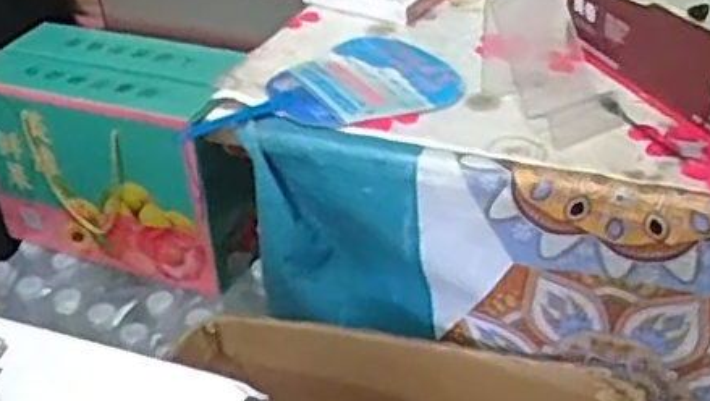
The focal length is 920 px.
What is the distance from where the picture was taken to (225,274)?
43.25 inches

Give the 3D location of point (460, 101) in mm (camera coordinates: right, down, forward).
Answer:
(91, -86, 798)

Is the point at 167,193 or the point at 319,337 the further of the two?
the point at 167,193

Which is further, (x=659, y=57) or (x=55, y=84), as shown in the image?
(x=55, y=84)

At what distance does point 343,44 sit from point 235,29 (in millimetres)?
251

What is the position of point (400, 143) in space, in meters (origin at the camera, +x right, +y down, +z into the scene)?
(0.037, -0.047, 0.750)

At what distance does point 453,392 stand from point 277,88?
12.46 inches

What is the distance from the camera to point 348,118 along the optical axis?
780mm

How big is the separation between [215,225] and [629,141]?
0.48 meters

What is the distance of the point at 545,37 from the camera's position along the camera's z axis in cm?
83.4

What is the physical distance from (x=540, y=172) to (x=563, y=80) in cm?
13.9

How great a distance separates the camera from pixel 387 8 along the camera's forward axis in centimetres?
91.2

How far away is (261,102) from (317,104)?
53 millimetres

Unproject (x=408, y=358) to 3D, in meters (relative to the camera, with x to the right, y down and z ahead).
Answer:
(0.048, 0.143, 0.843)

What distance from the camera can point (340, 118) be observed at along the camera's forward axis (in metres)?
0.78

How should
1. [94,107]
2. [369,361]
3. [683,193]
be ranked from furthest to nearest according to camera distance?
[94,107] > [369,361] > [683,193]

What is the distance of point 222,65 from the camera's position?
3.283 ft

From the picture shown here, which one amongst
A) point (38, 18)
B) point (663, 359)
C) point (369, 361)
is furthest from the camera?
point (38, 18)

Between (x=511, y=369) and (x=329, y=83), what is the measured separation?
0.30 metres

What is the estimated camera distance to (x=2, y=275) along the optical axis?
3.756ft

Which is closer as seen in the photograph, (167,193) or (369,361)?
(369,361)

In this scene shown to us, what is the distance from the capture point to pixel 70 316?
3.495ft

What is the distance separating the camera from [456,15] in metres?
0.93
